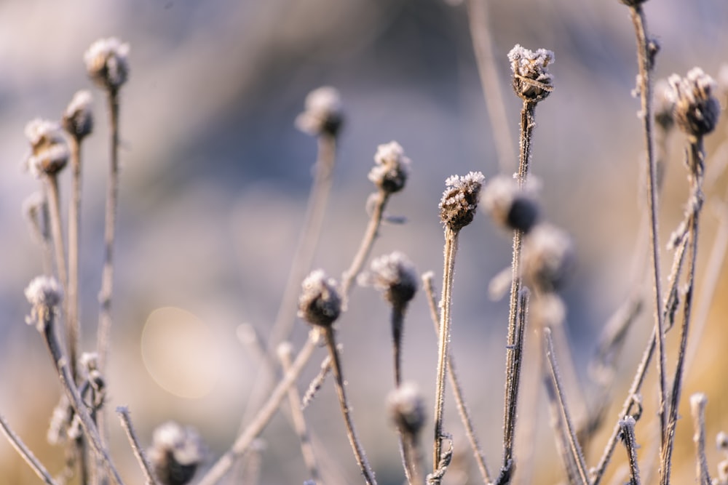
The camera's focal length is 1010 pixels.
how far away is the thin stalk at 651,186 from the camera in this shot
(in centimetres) around 19.3 centimetres
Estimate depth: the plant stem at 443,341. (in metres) around 0.205 metres
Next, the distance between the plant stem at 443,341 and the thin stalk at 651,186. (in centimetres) around 5.1 centimetres
